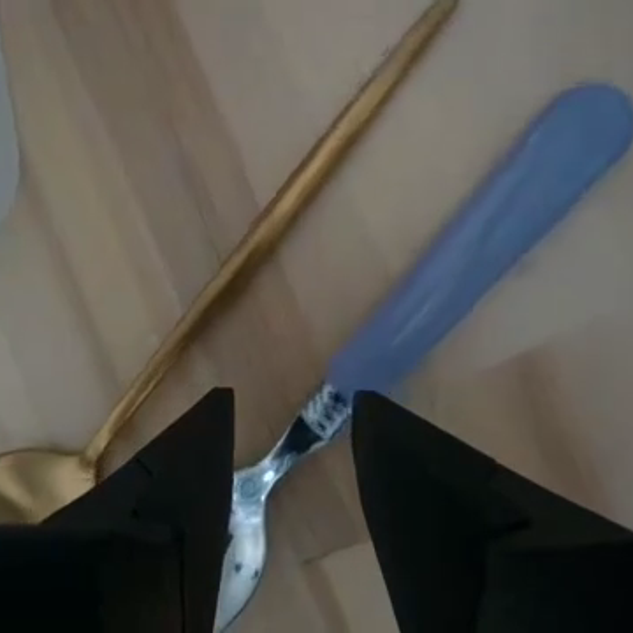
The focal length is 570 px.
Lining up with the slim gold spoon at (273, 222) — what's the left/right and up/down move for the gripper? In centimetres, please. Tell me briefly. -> Slide 0.5 centimeters to the left and 3.2 centimeters up.
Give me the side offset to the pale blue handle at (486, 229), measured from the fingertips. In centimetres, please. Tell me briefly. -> Close to 4.0 centimeters to the right.
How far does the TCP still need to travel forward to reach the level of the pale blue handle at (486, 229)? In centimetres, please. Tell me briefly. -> 2.4 centimeters from the fingertips.
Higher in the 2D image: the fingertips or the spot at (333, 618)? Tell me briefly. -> In the 2D image, the fingertips appear higher than the spot at (333, 618).
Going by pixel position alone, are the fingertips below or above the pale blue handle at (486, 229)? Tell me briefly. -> The fingertips appear below the pale blue handle at (486, 229) in the picture.
